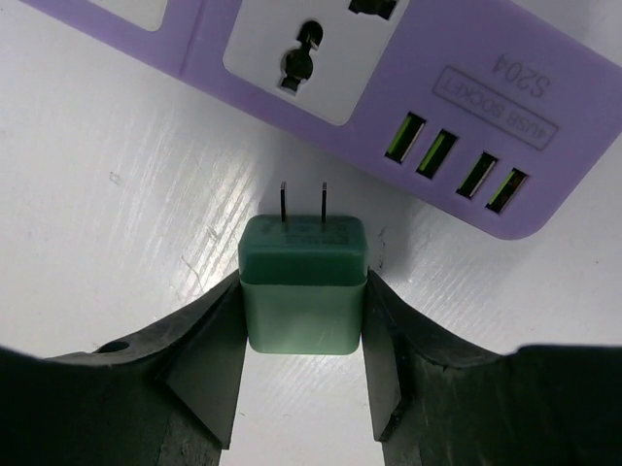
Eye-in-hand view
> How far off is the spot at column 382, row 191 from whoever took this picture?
roughly 133 mm
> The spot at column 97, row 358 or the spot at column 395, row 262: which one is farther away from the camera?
the spot at column 395, row 262
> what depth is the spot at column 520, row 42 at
roughly 85 mm
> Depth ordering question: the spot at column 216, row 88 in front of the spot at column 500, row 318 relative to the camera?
yes
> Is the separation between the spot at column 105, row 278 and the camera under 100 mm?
no
